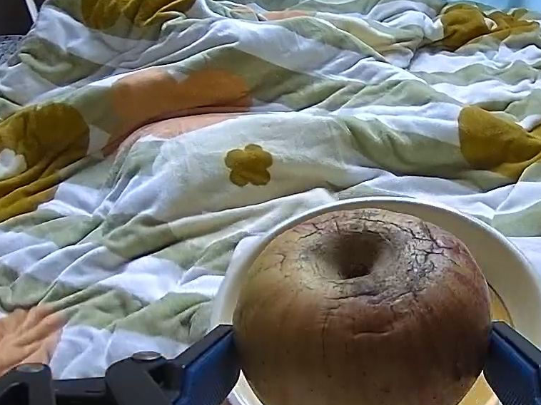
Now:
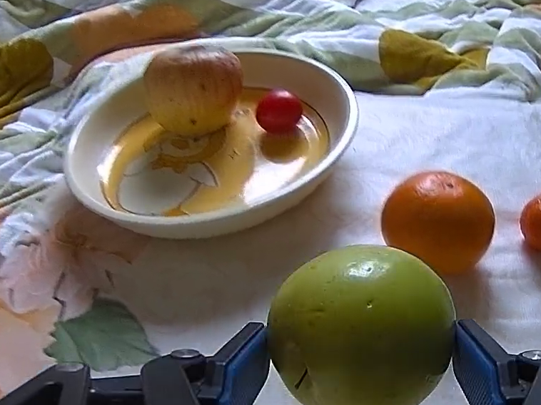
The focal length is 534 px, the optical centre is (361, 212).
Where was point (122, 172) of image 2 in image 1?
hidden
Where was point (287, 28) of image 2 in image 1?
[349, 97]
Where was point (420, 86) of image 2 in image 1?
[504, 173]
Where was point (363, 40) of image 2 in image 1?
[440, 121]
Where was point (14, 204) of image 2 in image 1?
[68, 309]
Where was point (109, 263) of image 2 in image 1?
out of view
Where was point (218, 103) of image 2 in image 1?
hidden
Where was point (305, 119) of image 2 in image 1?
hidden
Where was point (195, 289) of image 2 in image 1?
out of view
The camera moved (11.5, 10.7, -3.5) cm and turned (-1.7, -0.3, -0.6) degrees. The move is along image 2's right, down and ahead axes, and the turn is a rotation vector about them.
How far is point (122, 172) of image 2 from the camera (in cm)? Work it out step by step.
In image 1: hidden, so can't triangulate
Depth by eye: about 33.3 cm
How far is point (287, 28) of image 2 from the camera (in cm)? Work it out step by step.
In image 1: (349, 97)
Lens distortion: too large to triangulate
Depth by eye: about 86.8 cm
